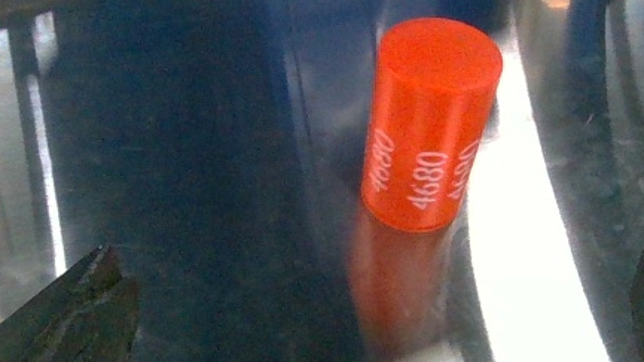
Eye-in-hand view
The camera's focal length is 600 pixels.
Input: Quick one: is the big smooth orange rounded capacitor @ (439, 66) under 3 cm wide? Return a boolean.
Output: false
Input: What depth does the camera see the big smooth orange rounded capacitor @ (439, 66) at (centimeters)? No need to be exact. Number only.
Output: 23
